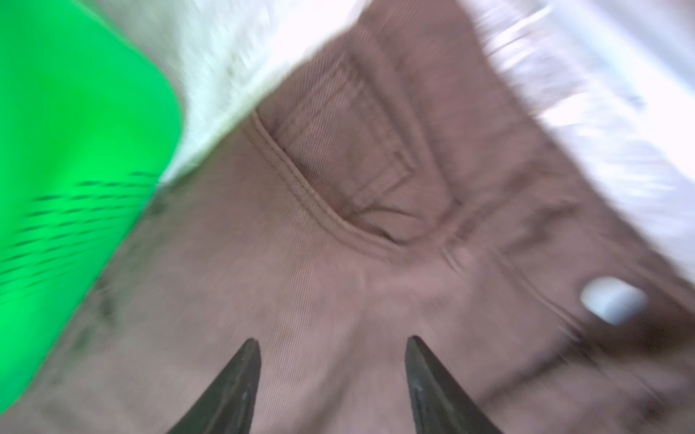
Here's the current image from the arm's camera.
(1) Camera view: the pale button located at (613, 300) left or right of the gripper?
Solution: right
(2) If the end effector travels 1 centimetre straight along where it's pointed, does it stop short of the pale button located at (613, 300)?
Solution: yes
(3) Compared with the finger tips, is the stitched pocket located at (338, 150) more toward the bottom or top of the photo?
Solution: top
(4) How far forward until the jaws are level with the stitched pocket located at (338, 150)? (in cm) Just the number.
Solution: 6.9
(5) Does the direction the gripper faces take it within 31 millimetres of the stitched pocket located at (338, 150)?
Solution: no
